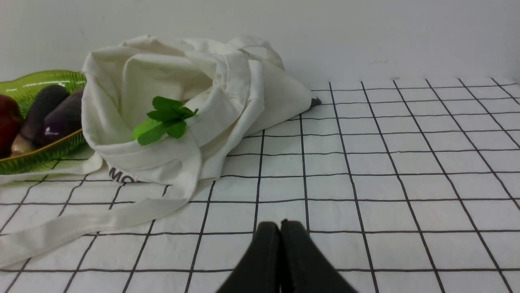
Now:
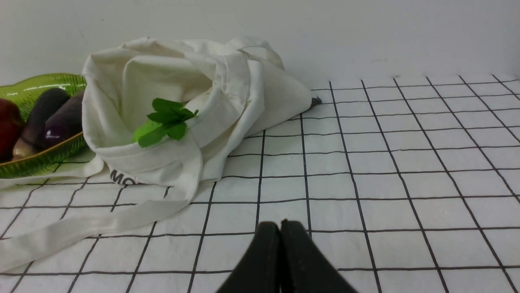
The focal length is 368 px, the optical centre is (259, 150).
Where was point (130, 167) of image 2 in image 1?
[129, 165]
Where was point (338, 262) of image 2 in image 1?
[336, 263]
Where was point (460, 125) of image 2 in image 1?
[459, 128]
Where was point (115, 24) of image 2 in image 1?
[115, 21]
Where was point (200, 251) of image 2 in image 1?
[199, 250]
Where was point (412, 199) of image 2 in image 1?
[410, 201]
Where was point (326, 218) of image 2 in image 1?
[325, 218]
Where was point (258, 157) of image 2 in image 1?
[258, 157]
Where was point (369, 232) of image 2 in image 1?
[367, 234]
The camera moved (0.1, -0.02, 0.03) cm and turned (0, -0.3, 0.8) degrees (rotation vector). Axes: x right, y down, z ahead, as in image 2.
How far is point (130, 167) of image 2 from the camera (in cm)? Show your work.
In image 1: (129, 165)
Lens distortion: small
Corrected for the turn = (129, 165) rotated by (0, 0.3, -0.8) degrees = (131, 167)
Shift in x = 131 - 130 = 1 px, too small to triangulate
Estimated depth ≈ 37.1 cm
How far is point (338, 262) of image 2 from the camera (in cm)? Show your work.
In image 1: (336, 263)
Lens distortion: small
Corrected for the turn = (336, 263) rotated by (0, 0.3, -0.8) degrees = (340, 262)
Shift in x = 340 - 338 = 2 px, too small to triangulate
Estimated depth ≈ 30.6 cm
